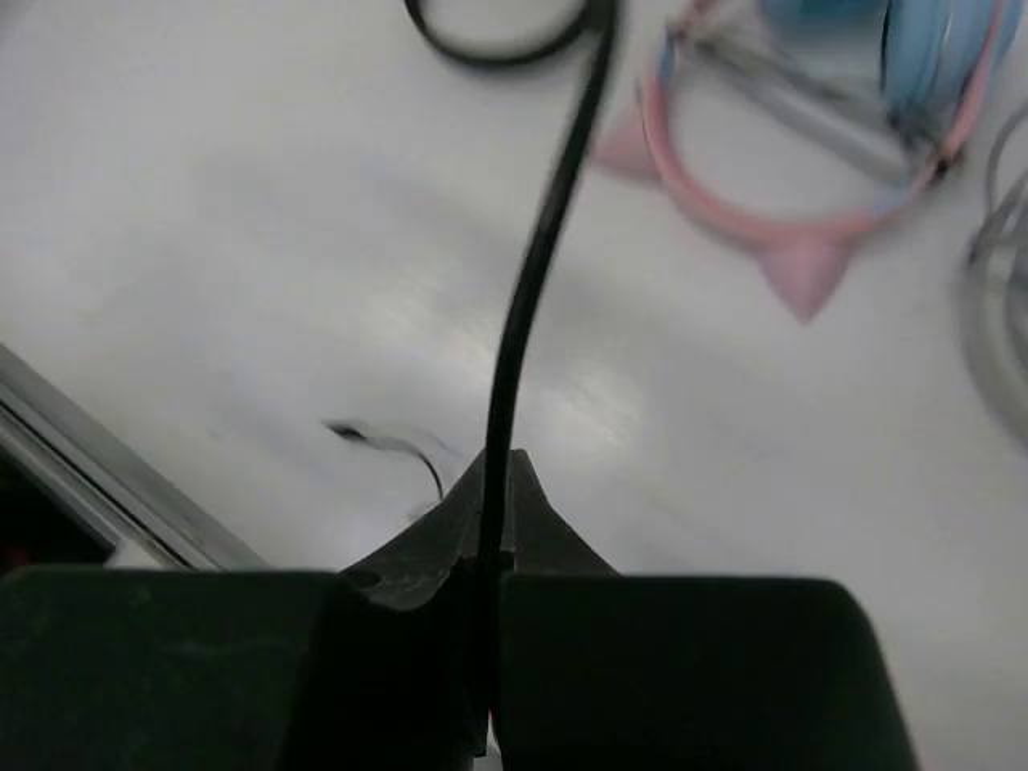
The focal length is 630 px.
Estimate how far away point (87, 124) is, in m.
0.469
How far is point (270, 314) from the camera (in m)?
0.416
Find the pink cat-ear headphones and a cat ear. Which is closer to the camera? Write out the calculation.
Pink cat-ear headphones: at (943, 47), depth ~ 30.7 cm
Cat ear: at (622, 148), depth ~ 37.9 cm
Depths: 30.7 < 37.9
Answer: pink cat-ear headphones
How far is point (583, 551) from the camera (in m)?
0.084
